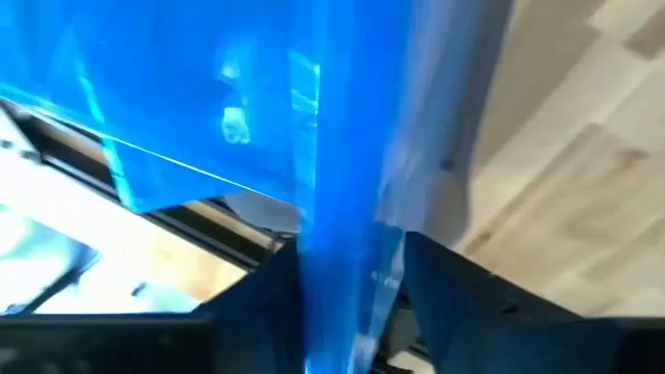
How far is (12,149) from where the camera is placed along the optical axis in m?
0.33

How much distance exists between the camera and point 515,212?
0.836ft

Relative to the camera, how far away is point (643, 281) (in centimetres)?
26.0

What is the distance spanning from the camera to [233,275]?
0.36m

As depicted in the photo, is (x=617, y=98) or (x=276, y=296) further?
(x=617, y=98)

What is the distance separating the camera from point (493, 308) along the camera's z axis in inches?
2.37

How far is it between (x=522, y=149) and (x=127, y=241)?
400 millimetres

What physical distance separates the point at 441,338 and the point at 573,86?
0.20 m

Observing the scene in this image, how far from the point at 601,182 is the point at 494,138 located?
8.1 cm

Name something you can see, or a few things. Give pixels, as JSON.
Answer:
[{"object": "blue jewel case", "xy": [343, 135]}]

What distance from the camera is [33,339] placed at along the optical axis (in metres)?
0.03

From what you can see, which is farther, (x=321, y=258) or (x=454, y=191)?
(x=454, y=191)

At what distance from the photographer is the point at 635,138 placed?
213 mm

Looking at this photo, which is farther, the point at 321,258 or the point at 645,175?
the point at 645,175

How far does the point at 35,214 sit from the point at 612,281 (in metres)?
0.59

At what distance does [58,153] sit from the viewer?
330 mm

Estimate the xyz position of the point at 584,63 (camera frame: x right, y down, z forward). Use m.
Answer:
(0.149, -0.076, 0.199)

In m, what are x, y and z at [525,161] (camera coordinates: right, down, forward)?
(0.133, -0.020, 0.234)
